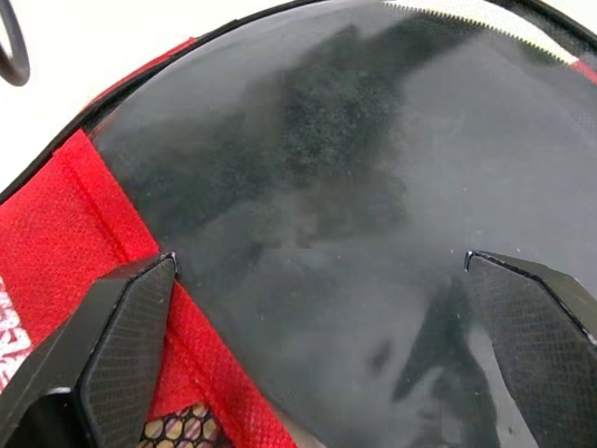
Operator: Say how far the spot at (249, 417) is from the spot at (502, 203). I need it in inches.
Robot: The distance is about 3.5 in.
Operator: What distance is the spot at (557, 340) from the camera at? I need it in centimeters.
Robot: 7.4 cm or so.
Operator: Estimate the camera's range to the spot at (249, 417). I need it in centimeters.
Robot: Roughly 8.9 cm from the viewpoint.
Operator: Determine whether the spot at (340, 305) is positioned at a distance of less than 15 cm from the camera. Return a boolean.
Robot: true
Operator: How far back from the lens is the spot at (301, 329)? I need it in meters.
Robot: Maybe 0.105 m.
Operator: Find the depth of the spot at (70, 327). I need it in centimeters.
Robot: 6.6 cm, roughly.
